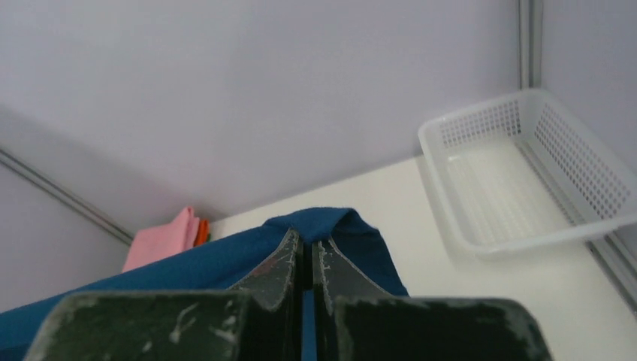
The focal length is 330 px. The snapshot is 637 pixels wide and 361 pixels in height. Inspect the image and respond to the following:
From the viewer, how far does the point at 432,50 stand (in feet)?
2.13

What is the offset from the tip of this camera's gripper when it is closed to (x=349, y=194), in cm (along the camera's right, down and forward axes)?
(8.3, 0.9, 68.3)

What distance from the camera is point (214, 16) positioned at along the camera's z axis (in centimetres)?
59.9

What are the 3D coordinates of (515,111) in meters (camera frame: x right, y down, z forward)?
(0.432, -0.156, 0.706)

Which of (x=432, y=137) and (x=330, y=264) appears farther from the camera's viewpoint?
(x=432, y=137)

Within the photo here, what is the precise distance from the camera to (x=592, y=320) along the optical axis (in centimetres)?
46.1

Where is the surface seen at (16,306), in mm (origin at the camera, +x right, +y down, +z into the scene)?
(-717, 293, 762)

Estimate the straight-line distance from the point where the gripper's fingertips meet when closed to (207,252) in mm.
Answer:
55

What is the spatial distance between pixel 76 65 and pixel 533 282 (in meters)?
0.95

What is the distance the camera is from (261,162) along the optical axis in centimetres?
84.7

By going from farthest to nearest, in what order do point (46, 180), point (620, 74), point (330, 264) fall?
point (46, 180) → point (620, 74) → point (330, 264)

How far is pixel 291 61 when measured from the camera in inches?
26.08

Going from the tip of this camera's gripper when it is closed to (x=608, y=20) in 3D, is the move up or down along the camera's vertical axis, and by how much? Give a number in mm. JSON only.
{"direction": "up", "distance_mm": 238}

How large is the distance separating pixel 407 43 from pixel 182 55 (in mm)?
451

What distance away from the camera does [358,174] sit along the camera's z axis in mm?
872

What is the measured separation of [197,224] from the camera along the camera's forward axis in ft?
3.04

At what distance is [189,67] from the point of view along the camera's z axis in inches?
26.30

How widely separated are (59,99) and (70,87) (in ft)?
0.16

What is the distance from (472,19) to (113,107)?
30.68 inches

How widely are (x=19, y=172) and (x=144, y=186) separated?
302mm

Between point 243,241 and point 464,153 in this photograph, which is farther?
point 464,153

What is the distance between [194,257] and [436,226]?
1.932 ft

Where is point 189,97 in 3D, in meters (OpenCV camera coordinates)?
(-0.286, -0.189, 0.716)

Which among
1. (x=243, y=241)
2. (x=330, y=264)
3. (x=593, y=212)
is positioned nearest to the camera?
(x=330, y=264)

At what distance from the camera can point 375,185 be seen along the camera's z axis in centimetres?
81.5

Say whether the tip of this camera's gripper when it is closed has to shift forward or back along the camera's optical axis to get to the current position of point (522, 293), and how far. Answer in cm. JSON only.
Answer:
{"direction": "forward", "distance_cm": 37.2}
